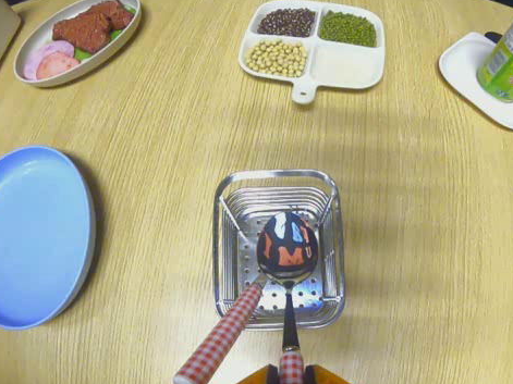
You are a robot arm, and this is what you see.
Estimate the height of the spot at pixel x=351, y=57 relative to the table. 17 millimetres
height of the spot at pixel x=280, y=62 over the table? 17 millimetres
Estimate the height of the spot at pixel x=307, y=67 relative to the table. 18 millimetres
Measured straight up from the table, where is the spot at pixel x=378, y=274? 0 millimetres
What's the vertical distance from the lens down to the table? 301 millimetres
